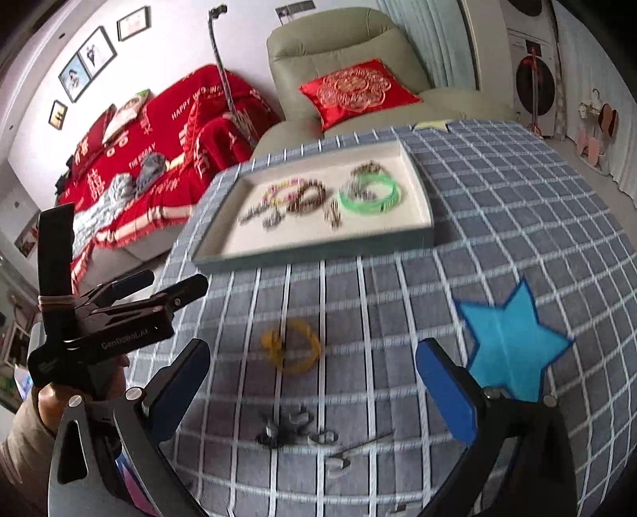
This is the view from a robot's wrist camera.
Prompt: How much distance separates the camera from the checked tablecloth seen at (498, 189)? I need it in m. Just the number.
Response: 0.240

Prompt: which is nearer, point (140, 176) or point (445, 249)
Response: point (445, 249)

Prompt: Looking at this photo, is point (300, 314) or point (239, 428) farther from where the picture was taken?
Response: point (300, 314)

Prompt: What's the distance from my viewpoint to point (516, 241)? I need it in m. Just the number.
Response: 0.192

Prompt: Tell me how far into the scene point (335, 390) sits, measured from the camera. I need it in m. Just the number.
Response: 0.177

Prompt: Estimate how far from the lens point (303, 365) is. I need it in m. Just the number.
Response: 0.199

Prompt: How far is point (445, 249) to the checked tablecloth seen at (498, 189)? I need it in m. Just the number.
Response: 0.143

